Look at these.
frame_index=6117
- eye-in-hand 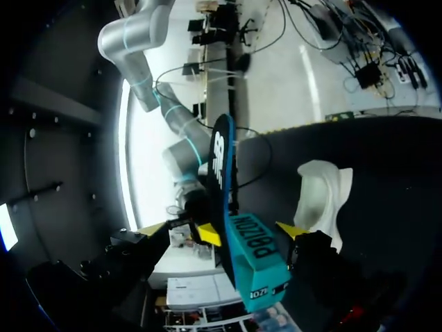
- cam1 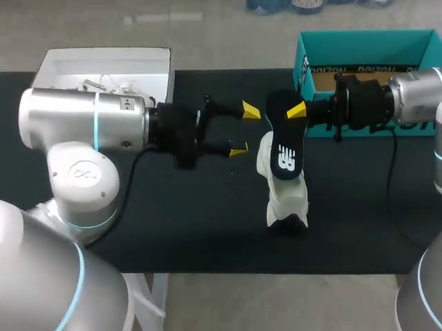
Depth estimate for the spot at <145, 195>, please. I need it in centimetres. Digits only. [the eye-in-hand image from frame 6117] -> 300
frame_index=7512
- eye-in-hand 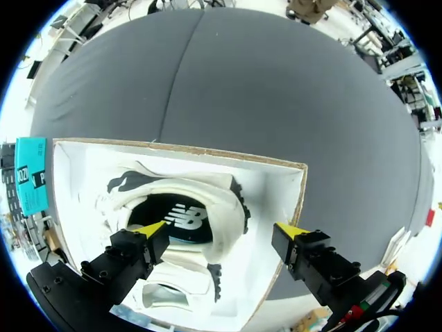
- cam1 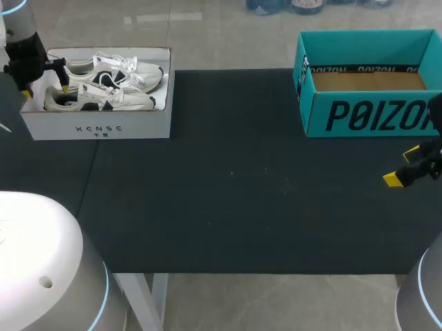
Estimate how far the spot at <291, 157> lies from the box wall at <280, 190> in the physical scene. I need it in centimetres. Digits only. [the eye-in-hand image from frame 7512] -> 9
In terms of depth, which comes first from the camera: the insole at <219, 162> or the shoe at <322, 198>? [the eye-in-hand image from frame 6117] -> insole
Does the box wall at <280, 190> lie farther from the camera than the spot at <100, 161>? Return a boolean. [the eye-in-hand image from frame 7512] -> False
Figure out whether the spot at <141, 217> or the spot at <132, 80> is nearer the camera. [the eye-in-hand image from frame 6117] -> spot at <132, 80>
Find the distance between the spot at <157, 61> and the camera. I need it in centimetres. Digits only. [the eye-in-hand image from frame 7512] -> 21
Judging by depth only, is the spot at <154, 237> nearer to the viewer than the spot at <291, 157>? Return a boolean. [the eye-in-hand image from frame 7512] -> True
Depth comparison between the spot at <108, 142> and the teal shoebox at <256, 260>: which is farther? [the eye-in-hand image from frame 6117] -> spot at <108, 142>
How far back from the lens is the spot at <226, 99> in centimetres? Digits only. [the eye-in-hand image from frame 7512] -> 21
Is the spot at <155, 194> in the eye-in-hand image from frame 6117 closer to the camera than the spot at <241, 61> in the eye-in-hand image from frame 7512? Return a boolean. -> False
